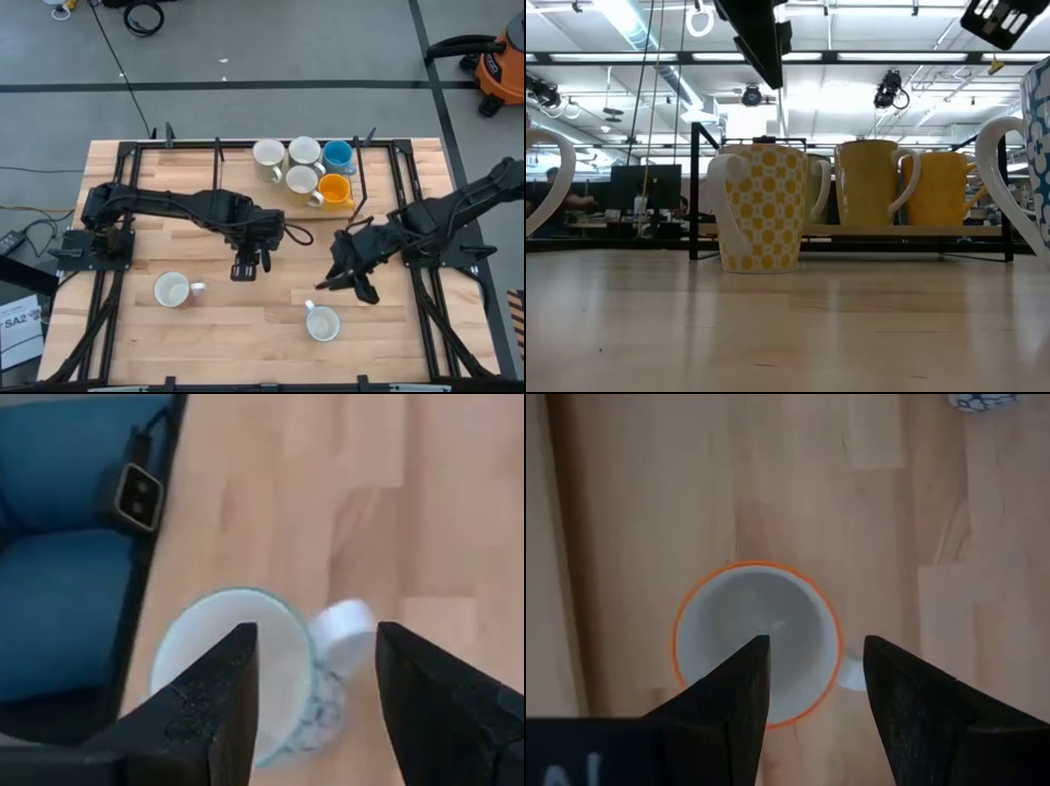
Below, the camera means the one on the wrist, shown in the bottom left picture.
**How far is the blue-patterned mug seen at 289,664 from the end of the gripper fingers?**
about 11.0 centimetres

